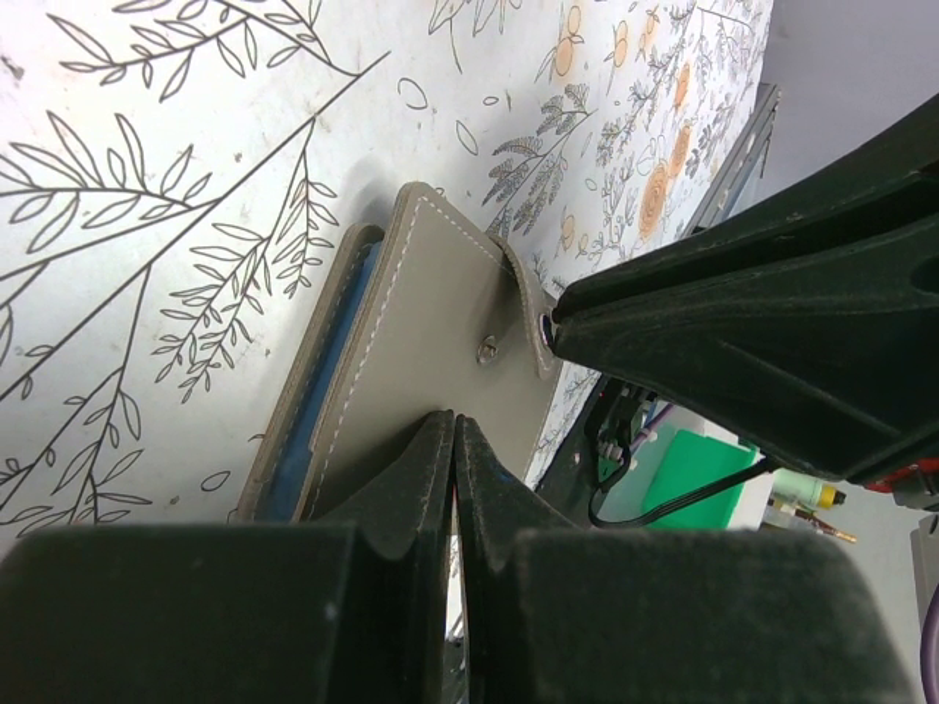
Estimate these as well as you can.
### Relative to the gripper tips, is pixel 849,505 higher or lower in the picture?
lower

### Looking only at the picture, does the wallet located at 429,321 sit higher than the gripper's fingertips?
yes

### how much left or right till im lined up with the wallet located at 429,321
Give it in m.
0.005 m to the left

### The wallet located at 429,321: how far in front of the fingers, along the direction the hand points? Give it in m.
0.008 m

